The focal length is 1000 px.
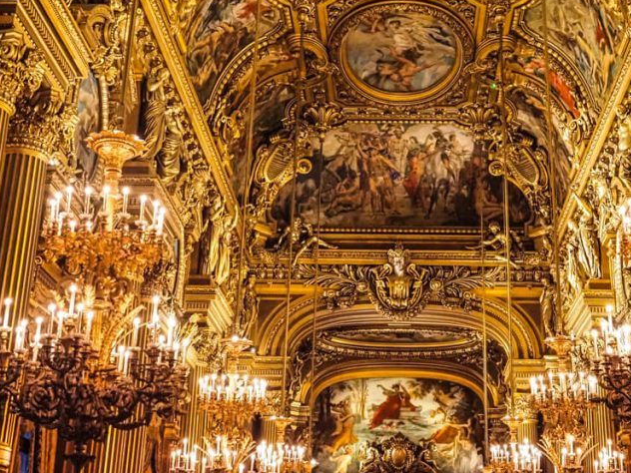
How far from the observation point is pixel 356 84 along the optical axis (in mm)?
20410

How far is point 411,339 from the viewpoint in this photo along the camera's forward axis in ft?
92.6

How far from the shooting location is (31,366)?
669 cm

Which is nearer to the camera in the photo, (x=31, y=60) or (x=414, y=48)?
(x=31, y=60)

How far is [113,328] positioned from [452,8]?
12052mm

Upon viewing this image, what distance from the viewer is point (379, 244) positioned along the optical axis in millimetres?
23054

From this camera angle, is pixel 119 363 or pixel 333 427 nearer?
pixel 119 363

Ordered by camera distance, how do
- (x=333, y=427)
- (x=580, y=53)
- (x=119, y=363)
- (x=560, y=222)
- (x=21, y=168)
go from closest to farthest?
(x=119, y=363) → (x=21, y=168) → (x=580, y=53) → (x=560, y=222) → (x=333, y=427)

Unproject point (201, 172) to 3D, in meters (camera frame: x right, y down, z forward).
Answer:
(-1.89, -1.07, 16.87)

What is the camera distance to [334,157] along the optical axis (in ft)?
74.9

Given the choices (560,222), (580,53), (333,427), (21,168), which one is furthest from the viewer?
(333,427)

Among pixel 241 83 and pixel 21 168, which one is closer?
pixel 21 168

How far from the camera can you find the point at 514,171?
21840mm

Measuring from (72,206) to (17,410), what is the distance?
196 inches

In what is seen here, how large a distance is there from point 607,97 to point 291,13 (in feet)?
18.8

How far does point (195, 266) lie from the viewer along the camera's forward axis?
1699 cm

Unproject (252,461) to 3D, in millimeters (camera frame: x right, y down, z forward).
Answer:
(-856, 3064, 13837)

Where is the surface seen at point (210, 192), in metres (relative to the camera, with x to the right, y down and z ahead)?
(-1.85, -0.79, 17.91)

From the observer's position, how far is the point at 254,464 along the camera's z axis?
13.9 meters

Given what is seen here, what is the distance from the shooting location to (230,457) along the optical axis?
1207cm

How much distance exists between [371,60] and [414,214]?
190 inches

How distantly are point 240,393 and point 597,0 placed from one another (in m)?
8.12

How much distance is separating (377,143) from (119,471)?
11.6m
